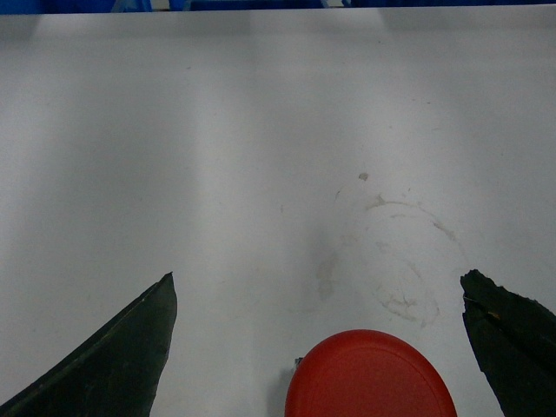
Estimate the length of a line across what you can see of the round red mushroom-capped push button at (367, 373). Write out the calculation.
Real size ≈ 3.5 cm
Edges: (294, 373), (437, 373)
Apparent size = 437 - 294 = 143 px
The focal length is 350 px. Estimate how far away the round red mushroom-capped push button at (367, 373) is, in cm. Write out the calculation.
Depth = focal length * real size / apparent size = 350 * 3.5 / 143 = 8.6 cm
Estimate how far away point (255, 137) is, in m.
0.210
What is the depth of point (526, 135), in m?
0.225
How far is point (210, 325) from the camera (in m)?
0.154
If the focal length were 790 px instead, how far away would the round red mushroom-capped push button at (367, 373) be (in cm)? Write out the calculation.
Depth = focal length * real size / apparent size = 790 * 3.5 / 143 = 19.3 cm
